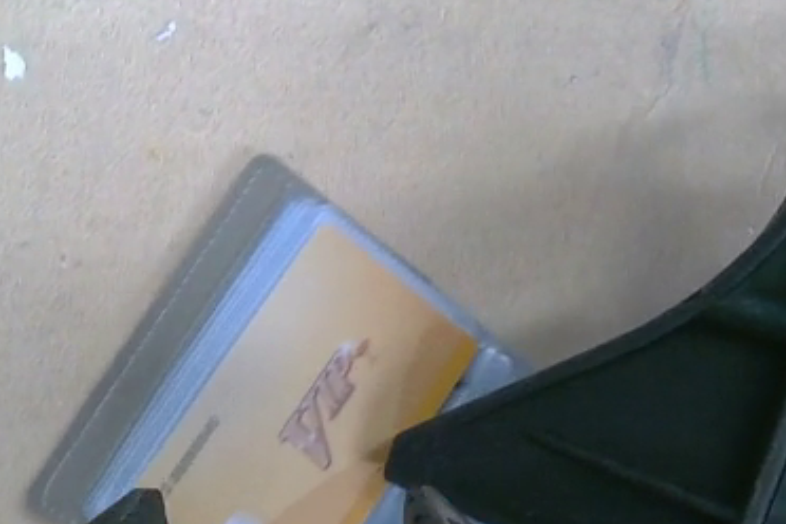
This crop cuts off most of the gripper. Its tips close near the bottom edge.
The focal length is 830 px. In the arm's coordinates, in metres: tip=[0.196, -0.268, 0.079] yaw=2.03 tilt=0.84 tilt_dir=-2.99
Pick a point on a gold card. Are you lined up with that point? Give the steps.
Gold card: pixel (267, 472)
Spot straight below the gripper: (217, 460)
Offset right in the picture: about 0.013 m
Offset up in the picture: about -0.003 m
Picture right, in the arm's axes = (cos(yaw), sin(yaw)) = (cos(2.03), sin(2.03)) = (-0.443, 0.896)
Picture up, in the arm's axes = (-sin(yaw), cos(yaw)) = (-0.896, -0.443)
Move = offset right * picture right + offset up * picture up = 0.013 * (-0.443, 0.896) + (-0.003) * (-0.896, -0.443) = (-0.003, 0.013) m
Goal = tip + move = (0.196, -0.268) + (-0.003, 0.013) = (0.193, -0.255) m
Length of the move = sqrt((-0.003)^2 + 0.013^2) = 0.013 m
Lined up (within 0.02 m)? 0.013 < 0.02, so yes
